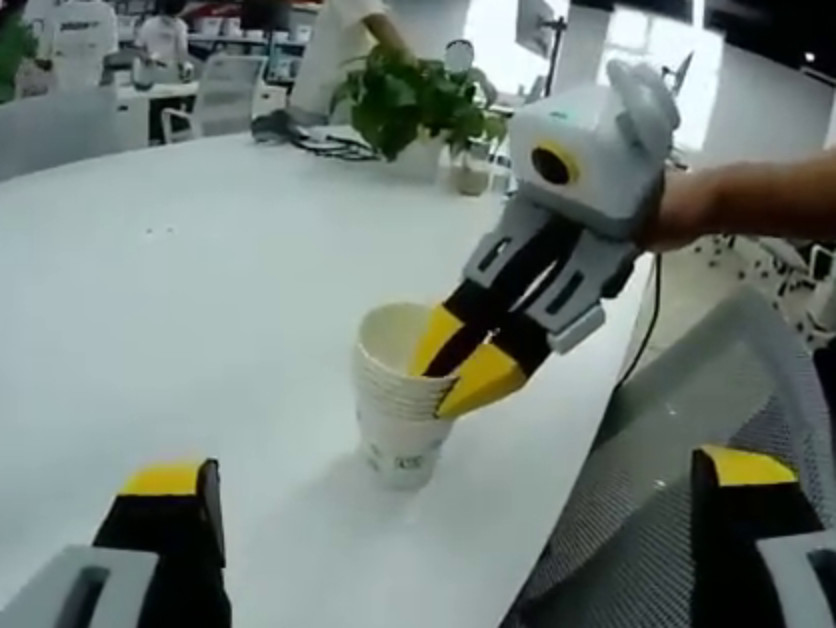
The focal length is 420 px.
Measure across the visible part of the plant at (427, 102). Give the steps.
Real size ≈ 23.7 cm
Opposite edges: (377, 150), (456, 76)
Apparent size = √((456 - 377)² + (150 - 76)²) = 108 px
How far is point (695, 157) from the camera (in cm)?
484.4
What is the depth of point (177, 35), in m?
2.994
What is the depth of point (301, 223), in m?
0.636
